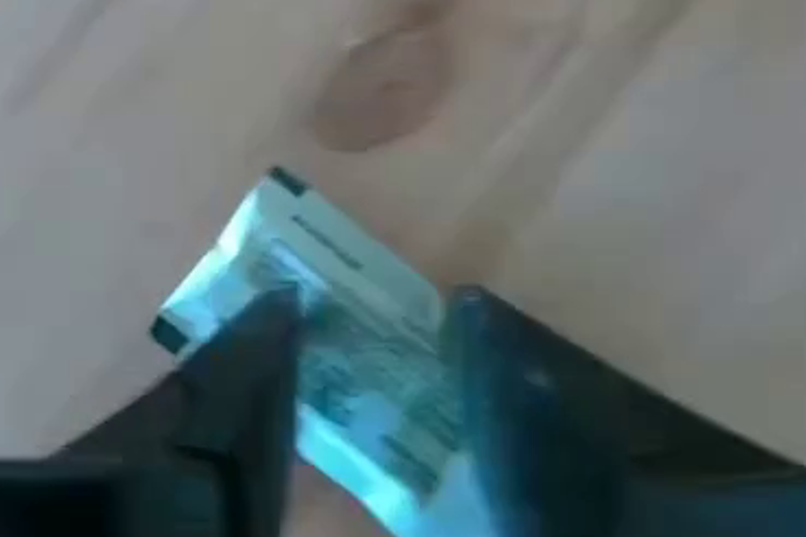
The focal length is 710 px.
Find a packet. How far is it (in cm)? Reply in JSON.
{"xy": [381, 424], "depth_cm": 9.5}
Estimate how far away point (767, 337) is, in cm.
9.5
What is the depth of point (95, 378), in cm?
10.4
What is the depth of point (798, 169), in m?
0.097
